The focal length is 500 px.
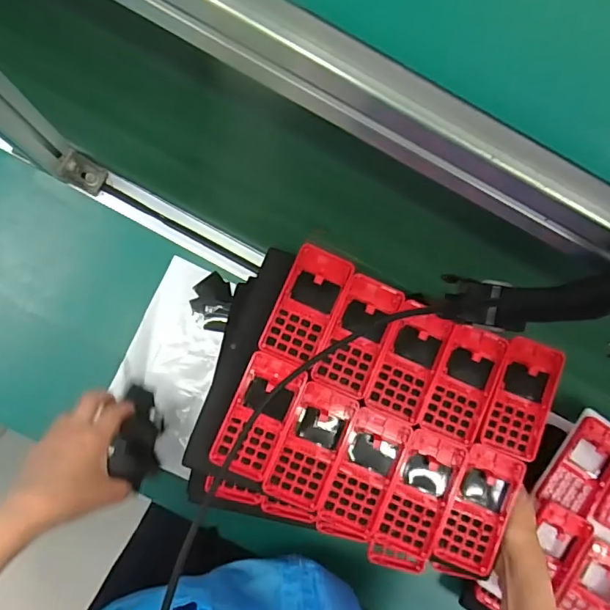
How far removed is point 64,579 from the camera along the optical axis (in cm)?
193.6

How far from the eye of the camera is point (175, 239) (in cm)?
65.7

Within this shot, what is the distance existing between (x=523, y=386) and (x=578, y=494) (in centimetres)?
16.9

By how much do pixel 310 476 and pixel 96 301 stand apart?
1.177 ft

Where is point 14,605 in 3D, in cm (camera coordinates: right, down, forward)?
(-107.3, 111.1, 183.3)

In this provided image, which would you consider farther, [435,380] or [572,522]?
[572,522]

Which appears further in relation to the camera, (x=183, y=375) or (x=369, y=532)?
(x=183, y=375)

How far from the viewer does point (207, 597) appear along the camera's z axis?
16.94 inches

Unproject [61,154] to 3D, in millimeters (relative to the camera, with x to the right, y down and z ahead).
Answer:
(-294, -182, 600)

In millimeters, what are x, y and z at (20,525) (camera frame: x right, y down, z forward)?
(-220, 170, 383)

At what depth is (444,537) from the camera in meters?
0.522

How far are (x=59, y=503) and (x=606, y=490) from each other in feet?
1.992

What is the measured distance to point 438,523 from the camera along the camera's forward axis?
516mm

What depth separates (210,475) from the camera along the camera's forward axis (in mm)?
526

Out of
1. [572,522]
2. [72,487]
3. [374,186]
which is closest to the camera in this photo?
[72,487]

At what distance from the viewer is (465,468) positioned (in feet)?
1.717

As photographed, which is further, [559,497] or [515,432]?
[559,497]

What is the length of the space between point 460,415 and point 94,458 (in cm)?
37.0

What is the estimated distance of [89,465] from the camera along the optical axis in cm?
44.6

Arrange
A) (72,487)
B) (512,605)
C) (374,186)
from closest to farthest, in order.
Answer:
(72,487)
(512,605)
(374,186)

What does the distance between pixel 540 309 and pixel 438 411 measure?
287 mm

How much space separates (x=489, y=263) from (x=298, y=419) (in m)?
0.335

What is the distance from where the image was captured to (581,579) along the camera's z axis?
23.95 inches
